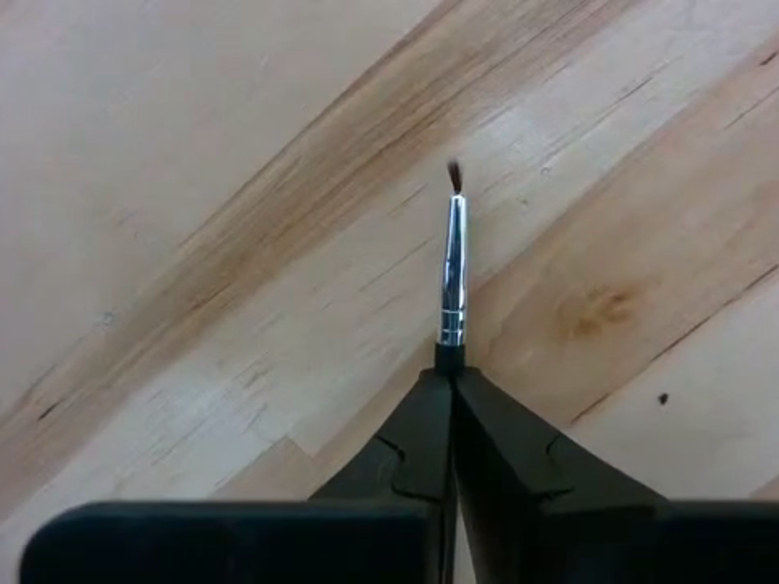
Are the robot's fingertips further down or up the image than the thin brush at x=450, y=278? Down.
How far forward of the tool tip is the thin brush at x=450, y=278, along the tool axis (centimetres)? Approx. 0.5 centimetres.
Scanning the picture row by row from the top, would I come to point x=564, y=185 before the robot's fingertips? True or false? True.
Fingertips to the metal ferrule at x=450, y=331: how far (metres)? Approx. 0.012 metres.
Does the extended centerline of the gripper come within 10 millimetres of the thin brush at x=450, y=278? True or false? False.
